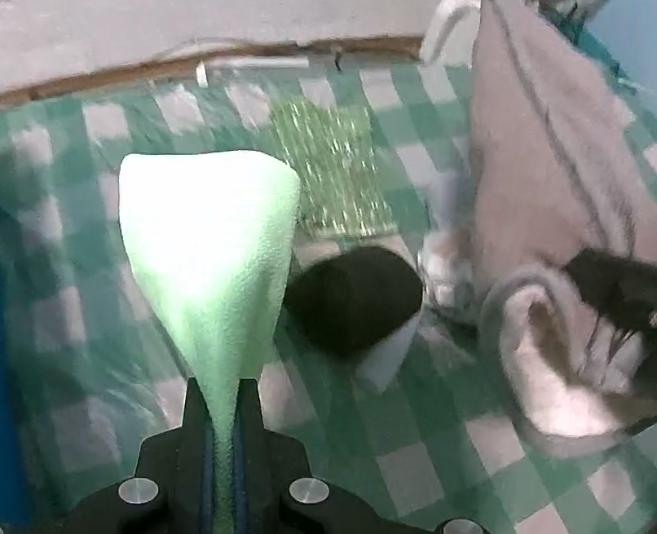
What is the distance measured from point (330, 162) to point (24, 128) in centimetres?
22.2

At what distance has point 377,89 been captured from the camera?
1.280 ft

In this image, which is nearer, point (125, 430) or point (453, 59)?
point (125, 430)

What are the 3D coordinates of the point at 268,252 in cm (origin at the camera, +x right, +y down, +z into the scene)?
(-1.7, -0.4, 14.2)

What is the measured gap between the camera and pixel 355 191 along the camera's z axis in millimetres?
336

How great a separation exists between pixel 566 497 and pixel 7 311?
1.149 ft

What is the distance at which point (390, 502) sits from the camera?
0.804 feet

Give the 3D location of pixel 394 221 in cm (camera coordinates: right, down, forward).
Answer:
(4.6, -3.1, 34.4)

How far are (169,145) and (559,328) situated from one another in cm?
26.8

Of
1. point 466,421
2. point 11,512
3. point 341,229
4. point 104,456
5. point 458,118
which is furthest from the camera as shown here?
point 458,118

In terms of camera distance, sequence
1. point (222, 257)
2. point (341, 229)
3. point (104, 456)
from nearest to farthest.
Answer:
point (222, 257)
point (104, 456)
point (341, 229)

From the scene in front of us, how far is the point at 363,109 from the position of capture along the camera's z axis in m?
0.372

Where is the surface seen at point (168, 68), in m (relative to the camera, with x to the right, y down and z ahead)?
(-0.293, -0.385, 0.869)

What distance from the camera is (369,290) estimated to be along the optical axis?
0.257m

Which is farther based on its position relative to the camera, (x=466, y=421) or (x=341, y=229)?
(x=341, y=229)

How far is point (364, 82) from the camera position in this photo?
38.8 cm

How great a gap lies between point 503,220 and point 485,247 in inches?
0.47

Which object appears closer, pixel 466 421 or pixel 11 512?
pixel 11 512

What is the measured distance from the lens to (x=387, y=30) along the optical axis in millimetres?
991

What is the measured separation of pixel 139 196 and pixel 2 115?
26.2cm

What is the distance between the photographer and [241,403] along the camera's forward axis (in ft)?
0.356

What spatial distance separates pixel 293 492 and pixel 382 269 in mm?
191

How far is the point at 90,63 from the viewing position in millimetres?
794
